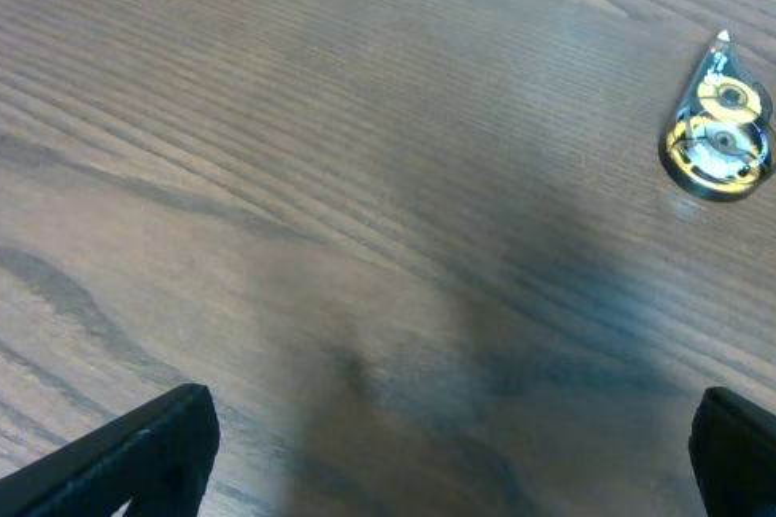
Query: Is the small teardrop-shaped correction-tape dispenser at pixel x=717, y=142 right of the gripper or left of it?
Result: right
Query: My camera shows the small teardrop-shaped correction-tape dispenser at pixel x=717, y=142; should I move up or down in this frame to point straight at it?
Result: up
